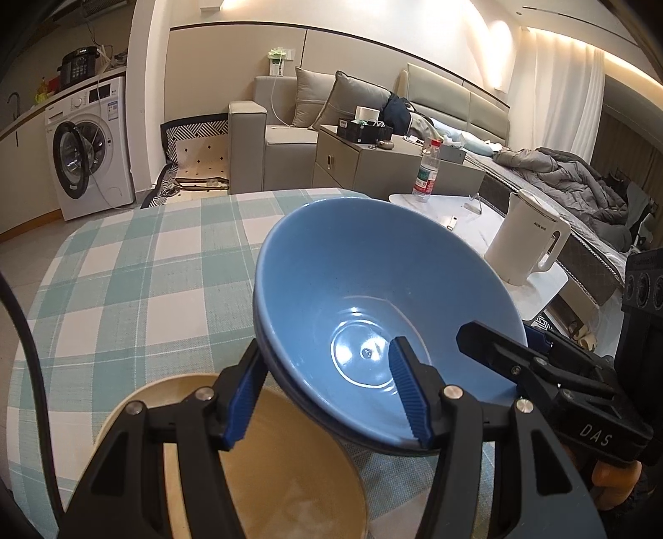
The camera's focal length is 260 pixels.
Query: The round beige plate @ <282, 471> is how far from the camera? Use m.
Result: about 0.147 metres
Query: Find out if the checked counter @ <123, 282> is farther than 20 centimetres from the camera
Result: yep
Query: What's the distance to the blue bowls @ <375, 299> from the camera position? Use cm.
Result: about 19.5 centimetres
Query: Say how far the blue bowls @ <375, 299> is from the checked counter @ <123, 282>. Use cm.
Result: about 32.6 centimetres
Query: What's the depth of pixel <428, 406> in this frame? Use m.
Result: about 0.072 metres
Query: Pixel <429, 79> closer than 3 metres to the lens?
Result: yep
